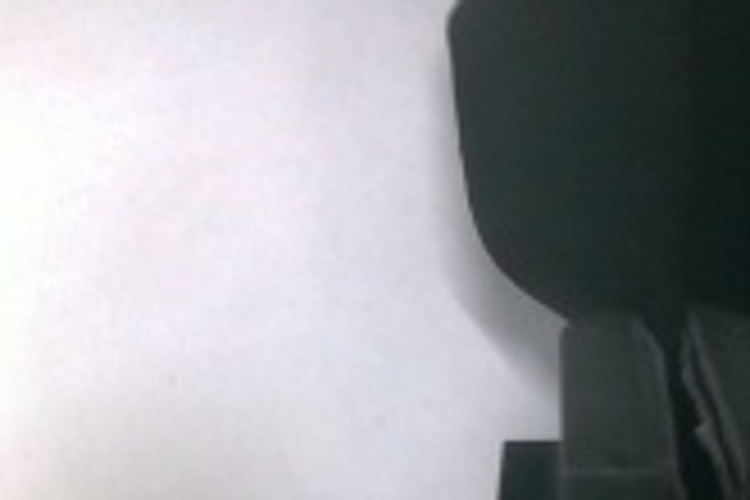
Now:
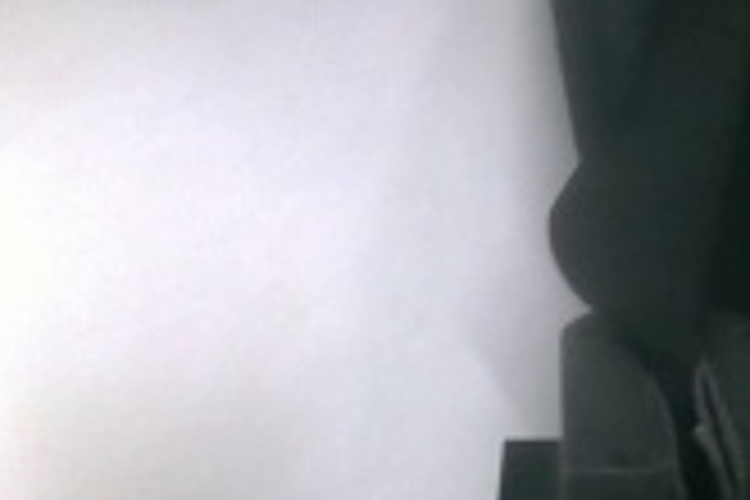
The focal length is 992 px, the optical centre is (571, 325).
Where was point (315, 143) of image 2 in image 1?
[206, 40]
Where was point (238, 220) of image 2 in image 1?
[134, 109]
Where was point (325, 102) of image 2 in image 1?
[215, 4]
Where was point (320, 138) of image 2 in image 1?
[210, 36]
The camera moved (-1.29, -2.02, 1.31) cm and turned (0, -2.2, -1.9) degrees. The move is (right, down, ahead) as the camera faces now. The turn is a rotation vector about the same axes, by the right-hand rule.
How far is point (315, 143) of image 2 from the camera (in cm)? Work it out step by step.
Match in image 1: (206, 40)
Lens distortion: small
Corrected for the turn = (206, 40) rotated by (0, 2.2, 1.9) degrees = (258, 33)
Shift in y = 33 - 143 = -110 px
Pixels from centre = 33 - 325 = -292 px
Depth = (focal length · move down - pixels from centre · move ahead) / shift = (992 · (-2.02) - (-292) · 1.31) / (-110) = (-2003.84 - (-382.52)) / (-110) = -1621.32 / (-110) = 14.7 cm
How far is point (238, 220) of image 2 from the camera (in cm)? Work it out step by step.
Match in image 1: (134, 109)
Lens distortion: small
Corrected for the turn = (134, 109) rotated by (0, 2.2, 1.9) degrees = (186, 99)
Shift in y = 99 - 220 = -121 px
Pixels from centre = 99 - 325 = -226 px
Depth = (focal length · move down - pixels from centre · move ahead) / shift = (992 · (-2.02) - (-226) · 1.31) / (-121) = (-2003.84 - (-296.06)) / (-121) = -1707.78 / (-121) = 14.1 cm
